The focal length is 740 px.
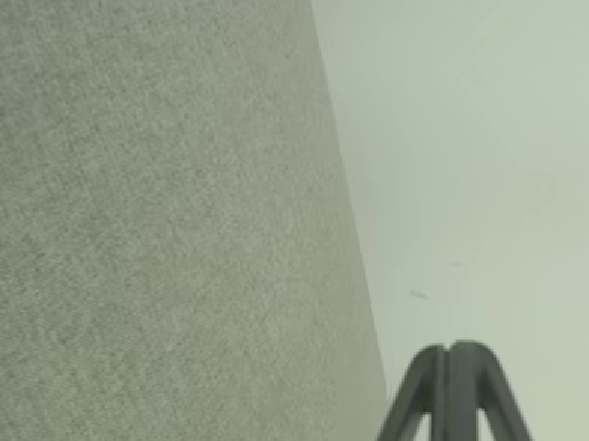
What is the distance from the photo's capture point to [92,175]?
0.770 ft

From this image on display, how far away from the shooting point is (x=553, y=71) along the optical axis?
0.48 m

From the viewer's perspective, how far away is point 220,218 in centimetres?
29.5

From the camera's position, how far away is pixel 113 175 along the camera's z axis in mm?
244

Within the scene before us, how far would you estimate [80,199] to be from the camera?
228 millimetres

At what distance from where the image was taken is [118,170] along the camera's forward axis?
247 millimetres

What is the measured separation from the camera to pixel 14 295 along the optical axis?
199 mm

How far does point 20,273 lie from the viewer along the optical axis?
202mm
